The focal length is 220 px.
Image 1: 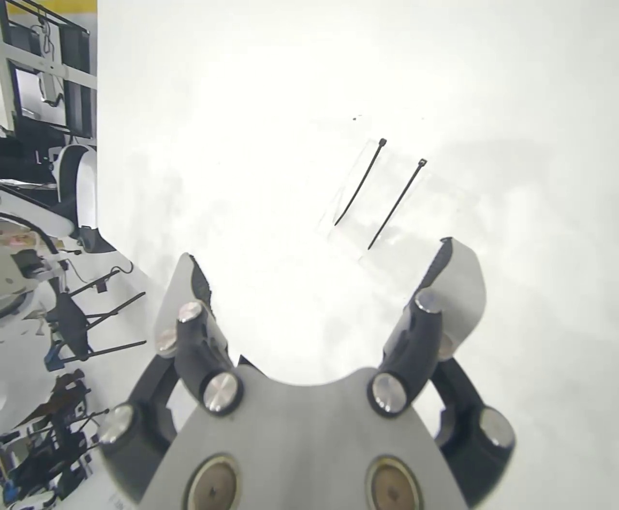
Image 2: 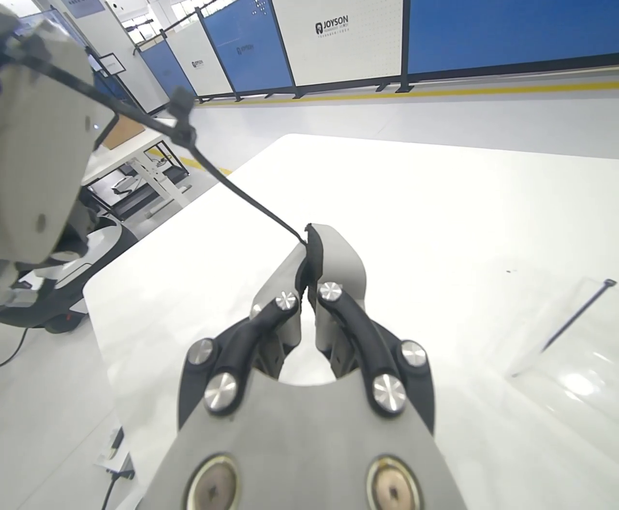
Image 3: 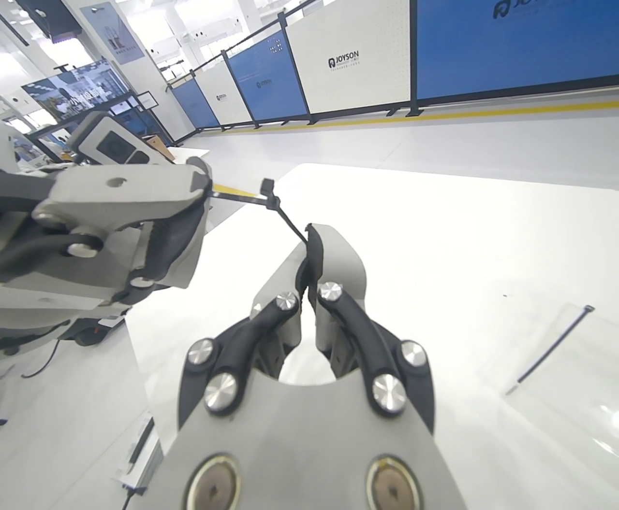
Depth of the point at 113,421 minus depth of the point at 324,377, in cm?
The gap is 74.2 centimetres.
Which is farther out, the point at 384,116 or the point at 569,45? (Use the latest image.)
The farther one is the point at 384,116.
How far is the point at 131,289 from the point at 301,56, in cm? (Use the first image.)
I'd say 218.5 centimetres.
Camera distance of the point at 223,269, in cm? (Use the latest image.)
About 42.1 centimetres.
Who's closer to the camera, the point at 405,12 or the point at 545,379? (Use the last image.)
The point at 545,379 is closer.
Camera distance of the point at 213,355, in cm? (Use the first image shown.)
About 6.9 centimetres.
